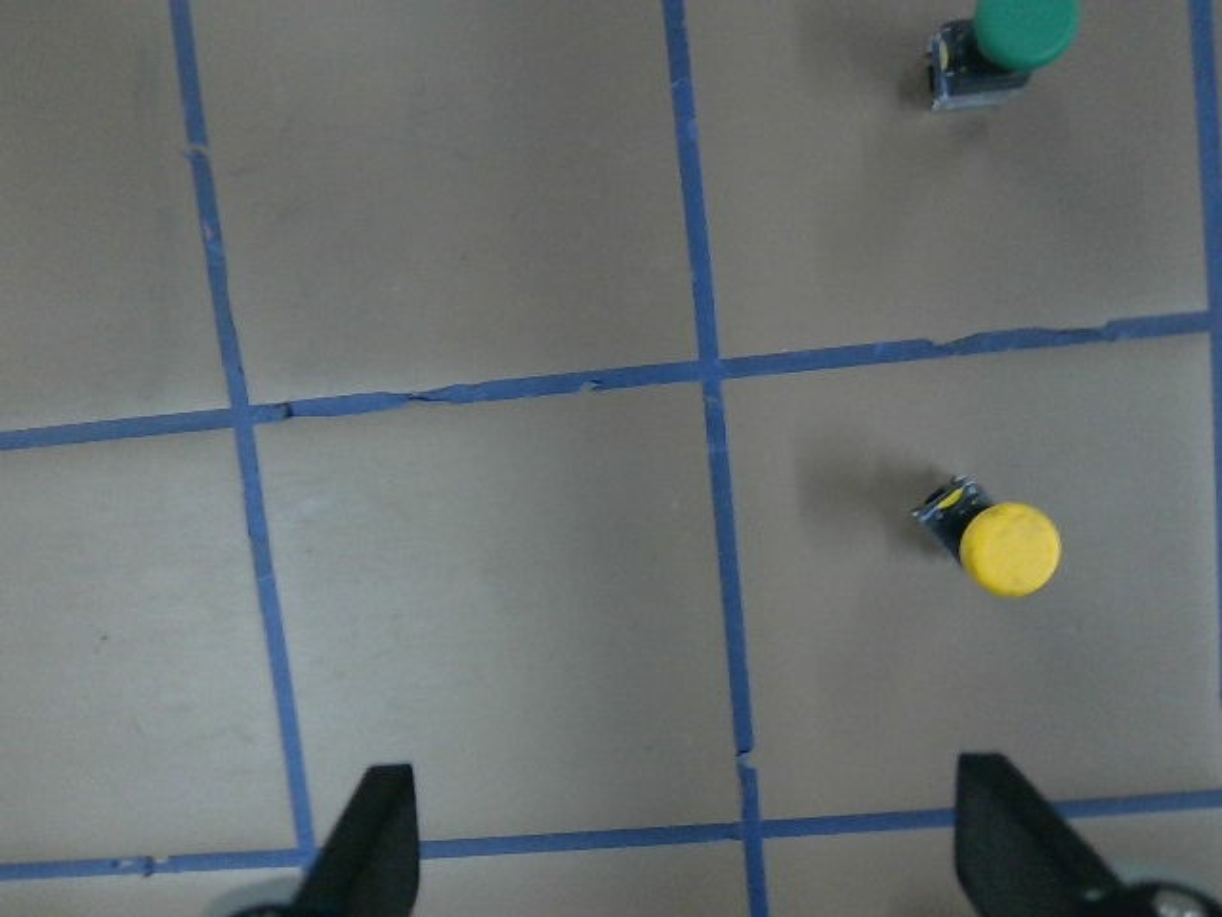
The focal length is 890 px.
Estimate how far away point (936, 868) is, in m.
0.459
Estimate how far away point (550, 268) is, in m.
0.434
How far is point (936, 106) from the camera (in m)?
0.406
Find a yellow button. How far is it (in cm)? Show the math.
Location: (1012, 543)
Edge pixels: (978, 514), (1046, 582)
Span in pixels = √((1046 − 978)² + (582 − 514)²) = 96 px
Real span ≈ 3.9 cm
Depth = focal length × real span / span in pixels = 890 × 3.9 / 96 = 36.2 cm
